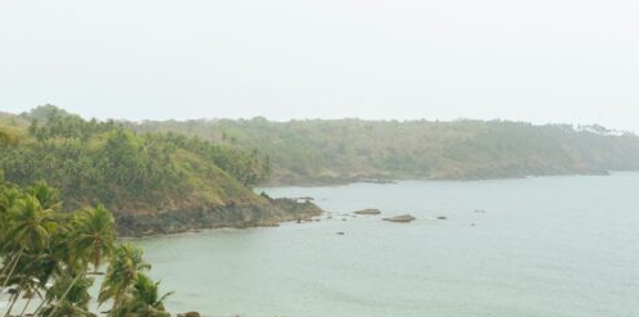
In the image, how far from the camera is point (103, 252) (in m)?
39.9

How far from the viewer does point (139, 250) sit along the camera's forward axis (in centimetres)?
4020

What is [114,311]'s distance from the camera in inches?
1507

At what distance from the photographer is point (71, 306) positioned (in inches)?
1688

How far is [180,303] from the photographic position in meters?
64.3

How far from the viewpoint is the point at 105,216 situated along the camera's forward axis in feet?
131

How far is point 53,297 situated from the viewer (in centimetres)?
4566

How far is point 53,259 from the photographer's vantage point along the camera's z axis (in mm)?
44845

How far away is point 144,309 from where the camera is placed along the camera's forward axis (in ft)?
119
